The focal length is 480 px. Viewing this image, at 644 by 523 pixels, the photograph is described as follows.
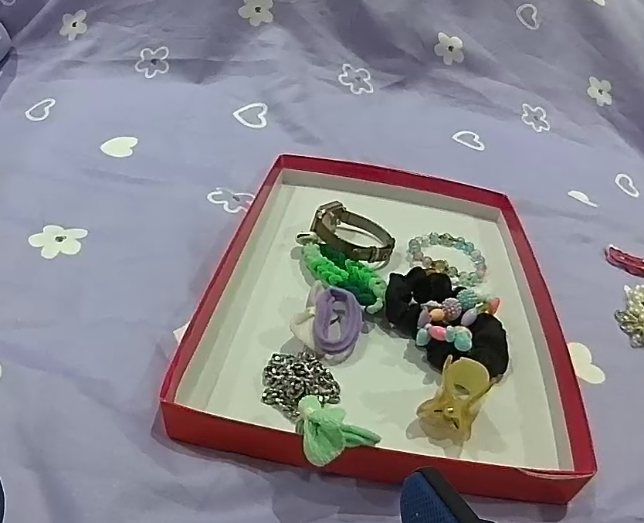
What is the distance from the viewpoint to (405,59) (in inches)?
21.60

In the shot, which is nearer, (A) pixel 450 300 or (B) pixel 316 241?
(A) pixel 450 300

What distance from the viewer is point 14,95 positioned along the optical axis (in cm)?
48.1

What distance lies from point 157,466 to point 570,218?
0.436 metres

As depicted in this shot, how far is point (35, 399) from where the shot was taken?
197mm

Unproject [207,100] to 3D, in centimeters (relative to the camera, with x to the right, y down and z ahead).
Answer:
(-11.8, -18.0, 49.8)

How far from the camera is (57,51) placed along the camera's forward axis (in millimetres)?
512

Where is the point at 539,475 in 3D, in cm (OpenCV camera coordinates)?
(10.1, 8.6, 18.0)

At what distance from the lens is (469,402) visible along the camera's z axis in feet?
0.709

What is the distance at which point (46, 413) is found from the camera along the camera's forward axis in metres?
0.193

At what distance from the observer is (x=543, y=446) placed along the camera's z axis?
0.225 m

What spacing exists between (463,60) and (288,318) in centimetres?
45.8

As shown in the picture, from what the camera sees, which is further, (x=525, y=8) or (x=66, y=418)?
(x=525, y=8)

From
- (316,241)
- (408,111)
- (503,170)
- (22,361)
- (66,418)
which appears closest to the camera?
(66,418)

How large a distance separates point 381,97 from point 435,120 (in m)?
0.067

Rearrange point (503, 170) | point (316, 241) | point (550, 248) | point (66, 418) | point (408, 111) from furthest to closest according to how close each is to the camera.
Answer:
point (408, 111) → point (503, 170) → point (550, 248) → point (316, 241) → point (66, 418)

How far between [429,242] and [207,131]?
24.5 cm

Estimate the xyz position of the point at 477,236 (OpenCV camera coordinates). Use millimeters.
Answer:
(136, -25, 401)

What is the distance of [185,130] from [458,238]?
11.10 inches

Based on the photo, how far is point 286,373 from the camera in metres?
0.242

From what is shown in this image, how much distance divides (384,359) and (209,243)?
148 mm

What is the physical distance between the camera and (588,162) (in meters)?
0.546
